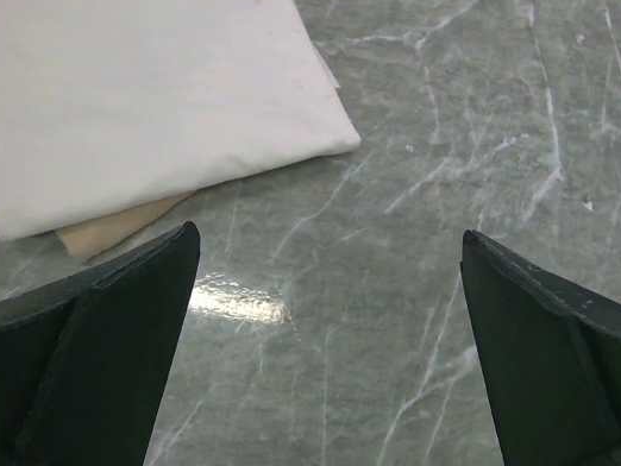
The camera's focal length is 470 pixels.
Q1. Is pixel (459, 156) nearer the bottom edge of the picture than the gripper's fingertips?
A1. no

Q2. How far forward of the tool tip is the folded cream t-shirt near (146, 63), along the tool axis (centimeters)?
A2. 20.4 centimeters

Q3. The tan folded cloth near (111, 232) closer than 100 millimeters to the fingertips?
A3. no

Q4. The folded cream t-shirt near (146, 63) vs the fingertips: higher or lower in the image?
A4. higher

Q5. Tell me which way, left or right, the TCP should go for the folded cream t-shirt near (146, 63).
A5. left

